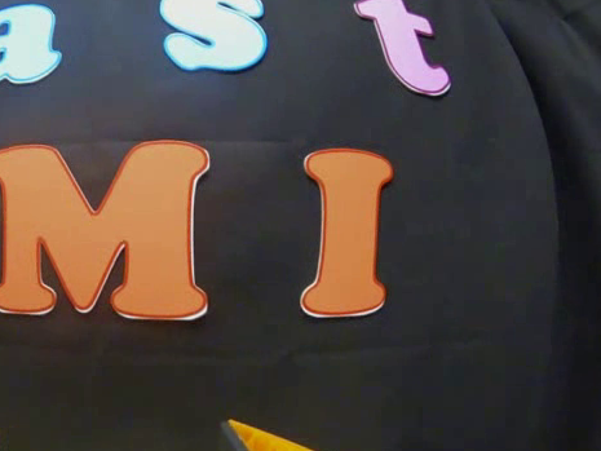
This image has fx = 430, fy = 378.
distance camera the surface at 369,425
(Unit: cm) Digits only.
74.3

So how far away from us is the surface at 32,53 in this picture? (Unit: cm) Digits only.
56.9

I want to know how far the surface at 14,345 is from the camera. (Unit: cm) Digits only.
55.1

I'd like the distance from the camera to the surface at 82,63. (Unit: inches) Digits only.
23.2

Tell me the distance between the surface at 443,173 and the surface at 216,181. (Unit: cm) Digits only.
43.9

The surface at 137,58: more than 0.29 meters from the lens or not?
yes

